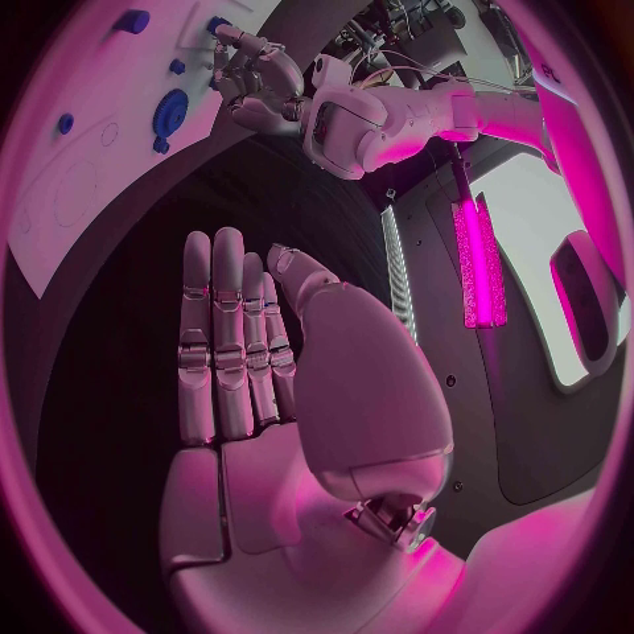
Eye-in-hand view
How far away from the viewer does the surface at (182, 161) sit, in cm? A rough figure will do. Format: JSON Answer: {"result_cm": 25}
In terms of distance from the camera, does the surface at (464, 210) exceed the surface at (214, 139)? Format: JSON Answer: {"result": true}
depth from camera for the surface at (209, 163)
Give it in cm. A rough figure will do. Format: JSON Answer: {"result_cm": 35}
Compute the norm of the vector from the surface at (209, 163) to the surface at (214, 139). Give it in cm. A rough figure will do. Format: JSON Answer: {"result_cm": 6}
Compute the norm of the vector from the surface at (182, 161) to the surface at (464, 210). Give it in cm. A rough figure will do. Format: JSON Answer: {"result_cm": 82}
